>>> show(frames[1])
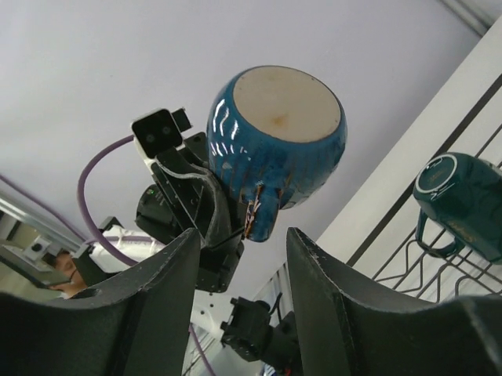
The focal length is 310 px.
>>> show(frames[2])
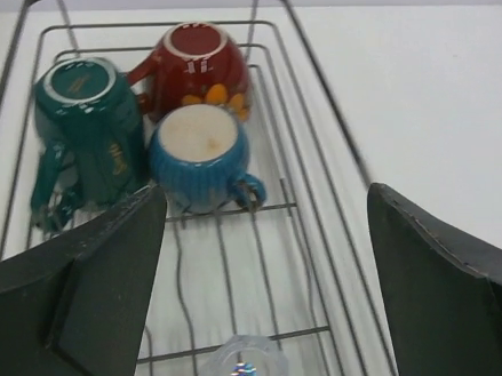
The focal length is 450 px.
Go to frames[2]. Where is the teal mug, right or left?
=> Left.
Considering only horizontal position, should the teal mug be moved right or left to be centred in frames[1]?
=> Left.
